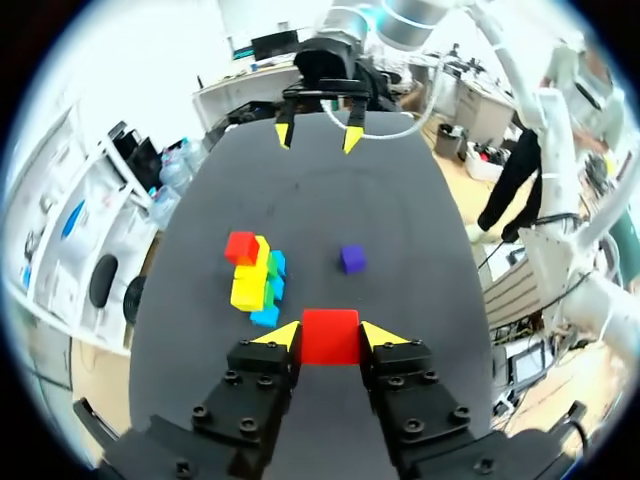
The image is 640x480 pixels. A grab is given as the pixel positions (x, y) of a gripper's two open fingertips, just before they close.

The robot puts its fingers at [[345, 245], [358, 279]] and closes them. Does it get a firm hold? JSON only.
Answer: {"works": true}

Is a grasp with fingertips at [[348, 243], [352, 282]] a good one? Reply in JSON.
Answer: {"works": true}

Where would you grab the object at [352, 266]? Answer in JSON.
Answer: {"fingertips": [[336, 265], [368, 257]]}

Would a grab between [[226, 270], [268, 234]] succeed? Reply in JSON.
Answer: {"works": true}

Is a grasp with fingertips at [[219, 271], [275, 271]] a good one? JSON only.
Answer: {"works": true}

